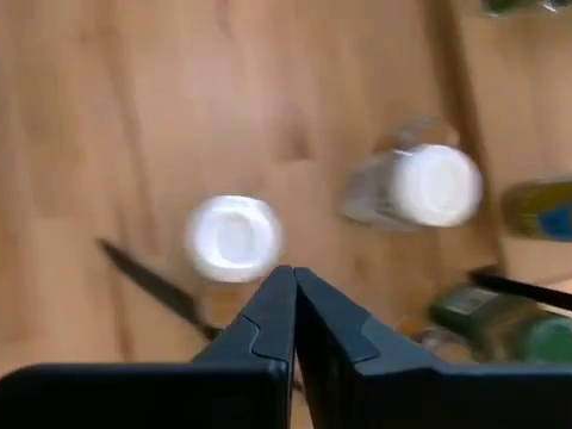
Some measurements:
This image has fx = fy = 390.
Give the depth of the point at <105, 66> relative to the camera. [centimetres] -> 28.6 centimetres
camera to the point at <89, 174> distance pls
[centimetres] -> 28.3 centimetres
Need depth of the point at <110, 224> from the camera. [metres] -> 0.285 metres
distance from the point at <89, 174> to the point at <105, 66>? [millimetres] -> 85 millimetres
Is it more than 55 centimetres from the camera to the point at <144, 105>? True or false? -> false
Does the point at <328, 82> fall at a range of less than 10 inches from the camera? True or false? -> false
